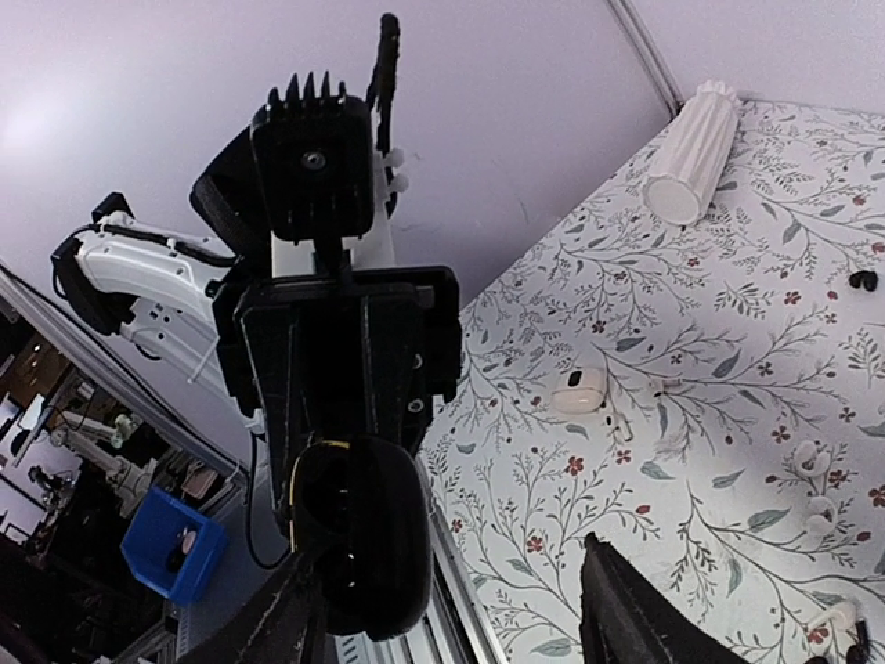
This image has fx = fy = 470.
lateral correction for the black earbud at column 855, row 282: Right 0.347 meters
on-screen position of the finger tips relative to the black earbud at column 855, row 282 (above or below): Below
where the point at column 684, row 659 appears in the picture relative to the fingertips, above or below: Below
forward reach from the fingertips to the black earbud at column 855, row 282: 0.218 meters
